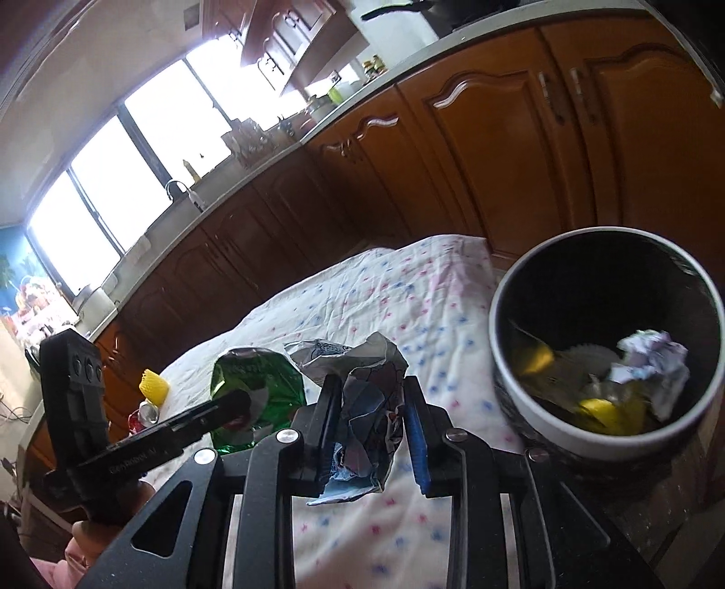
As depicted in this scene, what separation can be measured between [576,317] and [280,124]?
1.931 metres

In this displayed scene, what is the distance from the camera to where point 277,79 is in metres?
1.378

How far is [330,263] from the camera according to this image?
1.625 metres

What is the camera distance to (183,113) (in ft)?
4.467

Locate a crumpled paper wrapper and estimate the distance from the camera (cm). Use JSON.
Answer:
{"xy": [363, 408], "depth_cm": 10.7}

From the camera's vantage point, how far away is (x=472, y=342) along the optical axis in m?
0.215

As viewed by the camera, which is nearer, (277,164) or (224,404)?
(224,404)

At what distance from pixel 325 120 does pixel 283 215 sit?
0.595 metres

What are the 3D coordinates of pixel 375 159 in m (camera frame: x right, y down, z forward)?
(0.029, -0.577, 0.955)

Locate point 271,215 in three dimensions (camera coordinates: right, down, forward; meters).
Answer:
(-0.521, -0.511, 1.377)

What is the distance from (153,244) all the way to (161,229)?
4.73 inches

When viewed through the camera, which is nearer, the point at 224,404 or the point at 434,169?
the point at 224,404

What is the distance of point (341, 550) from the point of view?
0.132m

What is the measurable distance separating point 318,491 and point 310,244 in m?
1.555

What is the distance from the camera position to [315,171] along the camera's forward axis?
1.391 metres

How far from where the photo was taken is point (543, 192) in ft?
1.681

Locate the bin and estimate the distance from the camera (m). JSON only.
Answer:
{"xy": [508, 383], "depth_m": 0.149}

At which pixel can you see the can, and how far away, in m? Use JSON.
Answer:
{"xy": [258, 381], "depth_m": 0.195}

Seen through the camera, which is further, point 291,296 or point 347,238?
point 347,238

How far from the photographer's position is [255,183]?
50.17 inches
